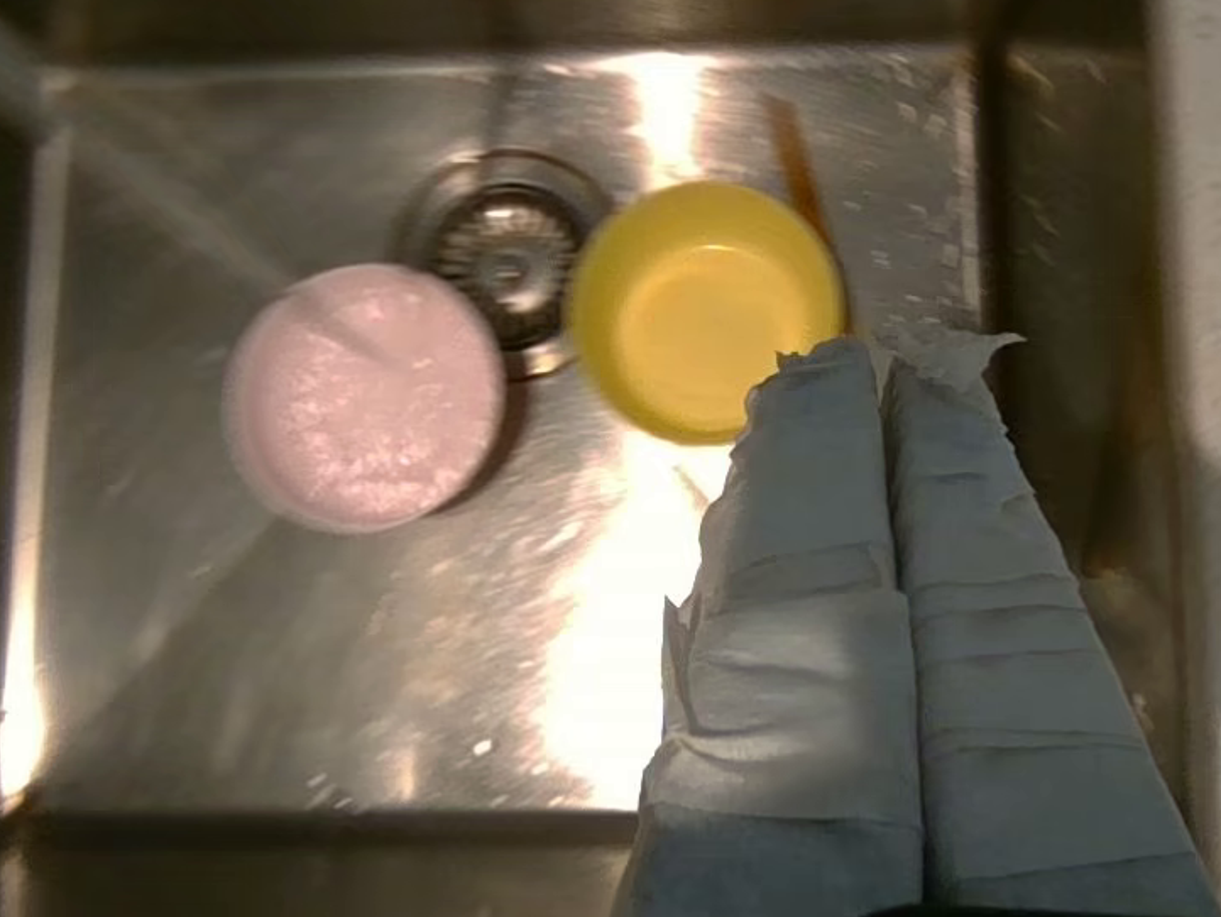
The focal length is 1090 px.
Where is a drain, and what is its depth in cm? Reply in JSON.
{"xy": [503, 214], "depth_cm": 53.5}
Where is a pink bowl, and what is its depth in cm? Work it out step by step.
Pixel: (367, 379)
Endpoints: (225, 398), (503, 398)
Size in the image = 503 - 225 = 278 px
Real size: about 12.5 cm
Distance = focal length * real size / size in the image = 1090 * 12.5 / 278 = 49.0 cm
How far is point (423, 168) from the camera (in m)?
0.540
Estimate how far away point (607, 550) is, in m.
0.512
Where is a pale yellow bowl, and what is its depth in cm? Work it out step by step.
Pixel: (706, 290)
Endpoints: (604, 393), (790, 209)
Size in the image = sqrt((790 - 604)^2 + (393 - 209)^2) = 262 px
Real size: about 12.1 cm
Distance = focal length * real size / size in the image = 1090 * 12.1 / 262 = 50.3 cm
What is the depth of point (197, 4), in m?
0.489
